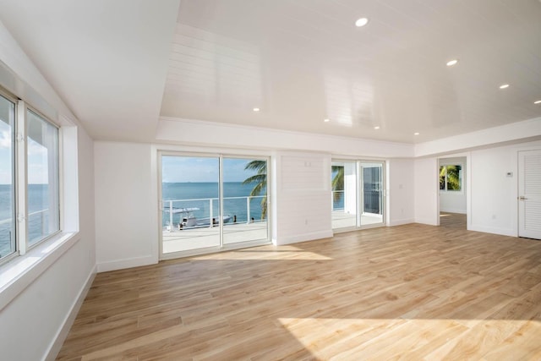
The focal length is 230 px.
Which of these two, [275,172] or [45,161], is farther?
[275,172]

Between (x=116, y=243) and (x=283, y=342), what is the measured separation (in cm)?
320

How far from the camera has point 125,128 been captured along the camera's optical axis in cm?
305

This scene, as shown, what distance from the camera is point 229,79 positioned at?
2547 mm

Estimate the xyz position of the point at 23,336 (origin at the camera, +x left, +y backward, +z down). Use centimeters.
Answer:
(154, -146, 97)

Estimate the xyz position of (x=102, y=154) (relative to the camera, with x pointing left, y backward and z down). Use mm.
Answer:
(2677, -3742, -418)

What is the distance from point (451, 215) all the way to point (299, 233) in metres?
7.37

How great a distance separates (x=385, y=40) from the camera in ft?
6.32

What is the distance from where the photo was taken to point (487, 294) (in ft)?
9.12

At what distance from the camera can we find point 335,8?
5.11 ft

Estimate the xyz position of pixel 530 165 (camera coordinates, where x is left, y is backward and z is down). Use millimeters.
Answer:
(-5917, -5340, -346)

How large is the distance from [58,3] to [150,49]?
420 mm

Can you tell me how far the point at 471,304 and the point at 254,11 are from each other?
3527 mm

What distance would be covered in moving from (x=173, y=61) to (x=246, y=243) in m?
3.80

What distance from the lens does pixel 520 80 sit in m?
2.79

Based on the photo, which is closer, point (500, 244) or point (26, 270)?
point (26, 270)

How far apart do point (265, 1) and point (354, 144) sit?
492 centimetres

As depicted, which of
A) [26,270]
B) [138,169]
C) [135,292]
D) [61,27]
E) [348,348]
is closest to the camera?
[61,27]

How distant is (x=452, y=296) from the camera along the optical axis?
275 centimetres

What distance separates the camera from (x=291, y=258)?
167 inches

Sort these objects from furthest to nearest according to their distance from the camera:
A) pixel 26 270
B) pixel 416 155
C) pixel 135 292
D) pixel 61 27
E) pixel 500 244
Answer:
pixel 416 155
pixel 500 244
pixel 135 292
pixel 26 270
pixel 61 27

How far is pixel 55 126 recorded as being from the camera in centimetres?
254

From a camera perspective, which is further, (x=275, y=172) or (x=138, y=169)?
(x=275, y=172)
